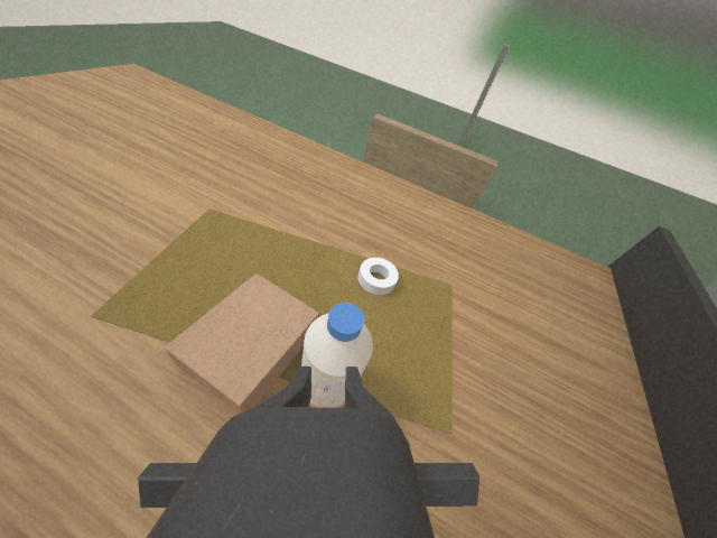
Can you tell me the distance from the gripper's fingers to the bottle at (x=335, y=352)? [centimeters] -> 9.7cm in a straight line.
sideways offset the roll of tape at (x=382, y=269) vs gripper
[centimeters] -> Around 6.2cm to the right.
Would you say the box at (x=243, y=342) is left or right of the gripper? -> Left for the box at (x=243, y=342).
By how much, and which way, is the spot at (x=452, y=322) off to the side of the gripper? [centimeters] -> Best guess: 16.5cm to the right.
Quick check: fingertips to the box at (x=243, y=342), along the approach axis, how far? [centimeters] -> Roughly 15.6cm ahead of the tips.
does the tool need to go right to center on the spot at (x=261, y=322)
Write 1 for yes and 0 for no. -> 0
